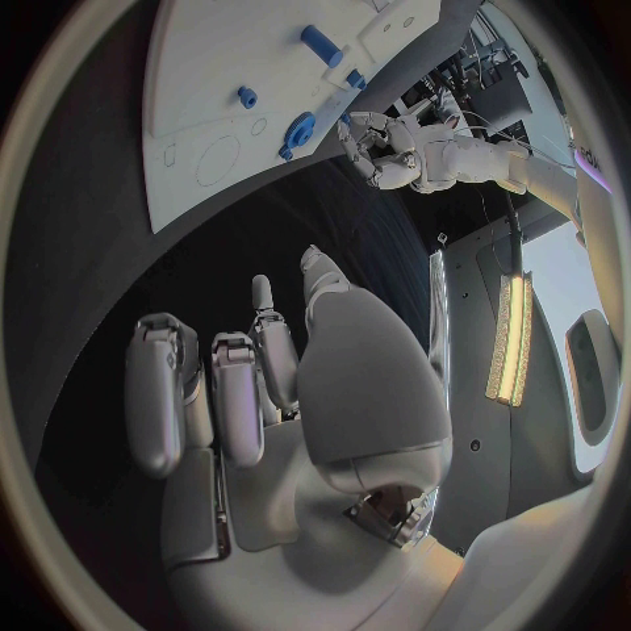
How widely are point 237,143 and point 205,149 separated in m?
0.048

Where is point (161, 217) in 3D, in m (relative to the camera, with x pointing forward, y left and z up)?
(0.147, 0.171, 0.089)

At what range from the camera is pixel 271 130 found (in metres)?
0.193

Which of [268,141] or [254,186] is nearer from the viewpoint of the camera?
[268,141]

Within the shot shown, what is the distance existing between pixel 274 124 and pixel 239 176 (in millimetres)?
85

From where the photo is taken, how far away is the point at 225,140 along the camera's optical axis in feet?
0.477

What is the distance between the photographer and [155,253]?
19.9 cm

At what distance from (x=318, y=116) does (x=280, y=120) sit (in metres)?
0.110

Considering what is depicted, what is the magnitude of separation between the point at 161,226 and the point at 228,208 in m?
0.171

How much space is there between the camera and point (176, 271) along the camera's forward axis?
23.9 cm

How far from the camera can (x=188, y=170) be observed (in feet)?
0.445

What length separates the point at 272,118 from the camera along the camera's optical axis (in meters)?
0.173

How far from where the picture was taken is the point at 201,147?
0.127 meters

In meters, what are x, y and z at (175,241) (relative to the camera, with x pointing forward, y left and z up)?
(0.228, 0.219, 0.096)

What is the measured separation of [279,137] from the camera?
22.0 centimetres

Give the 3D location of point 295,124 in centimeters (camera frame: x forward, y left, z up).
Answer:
(21.2, 2.4, 23.6)

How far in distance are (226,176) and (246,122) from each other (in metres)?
0.076

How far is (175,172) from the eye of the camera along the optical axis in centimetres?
12.2

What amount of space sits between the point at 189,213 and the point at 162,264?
0.259 ft
